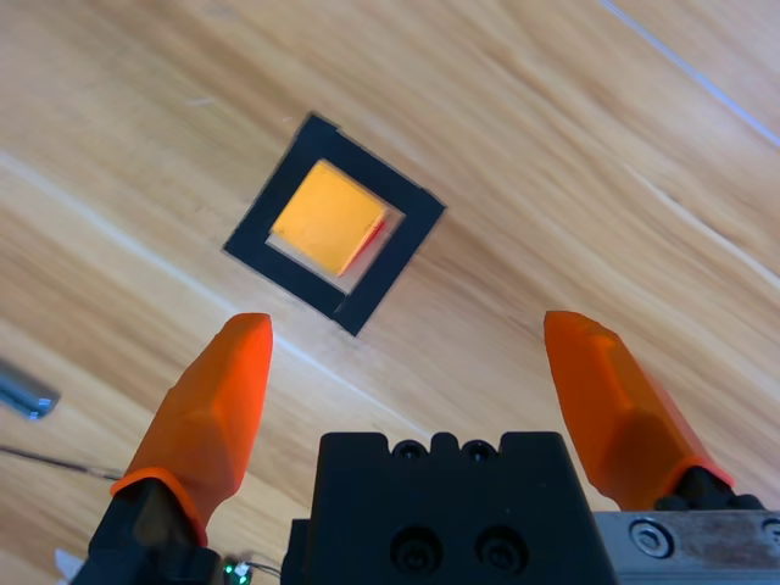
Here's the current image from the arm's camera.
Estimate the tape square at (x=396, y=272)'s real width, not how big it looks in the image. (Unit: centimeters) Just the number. 10.1
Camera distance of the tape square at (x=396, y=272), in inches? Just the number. 12.1
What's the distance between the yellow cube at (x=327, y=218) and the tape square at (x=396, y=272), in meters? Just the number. 0.092
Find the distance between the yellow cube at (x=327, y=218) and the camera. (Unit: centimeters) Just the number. 22.5
